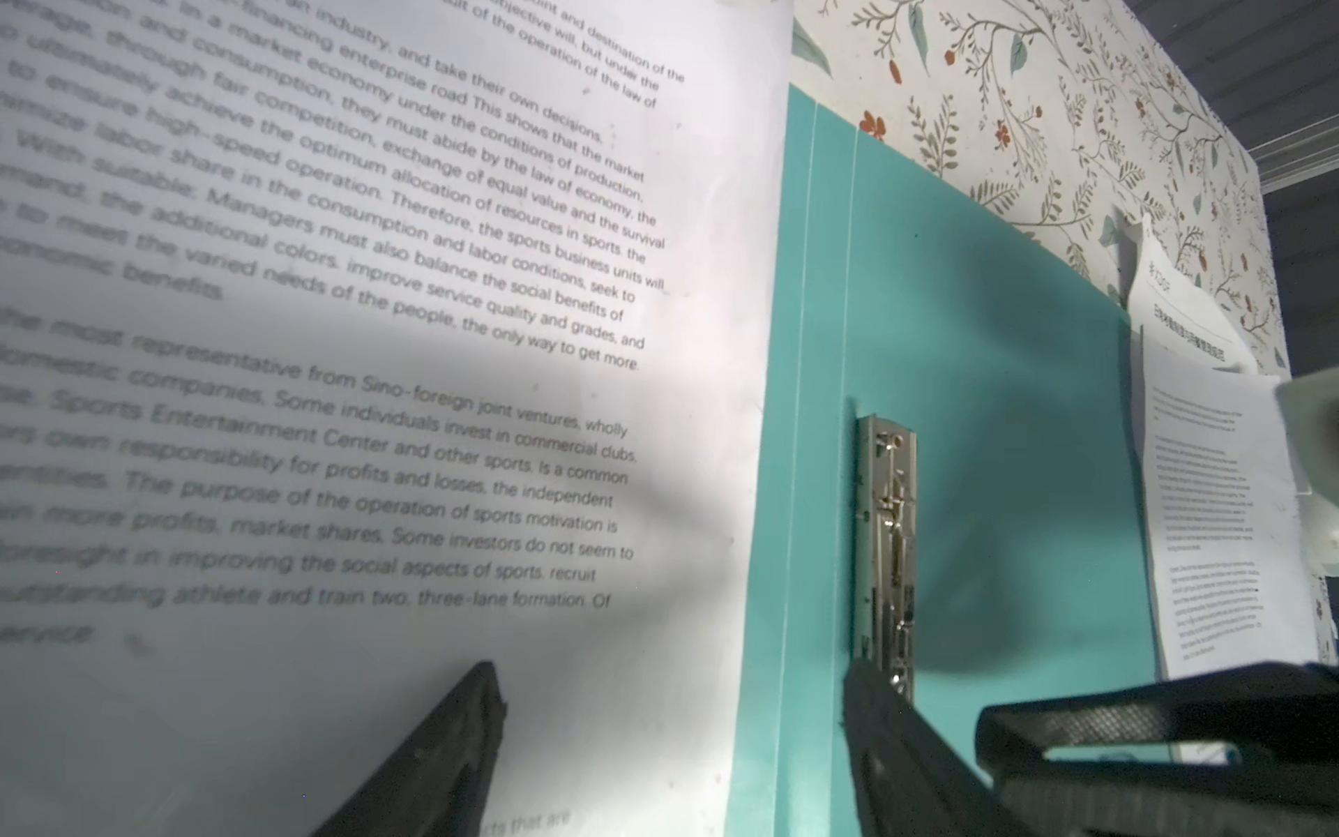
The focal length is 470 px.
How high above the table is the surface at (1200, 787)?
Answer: 7 centimeters
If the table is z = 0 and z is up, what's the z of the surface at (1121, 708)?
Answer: 5 centimeters
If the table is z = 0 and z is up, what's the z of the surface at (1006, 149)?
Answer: 0 centimeters
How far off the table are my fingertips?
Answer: 2 centimeters
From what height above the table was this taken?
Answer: 11 centimeters
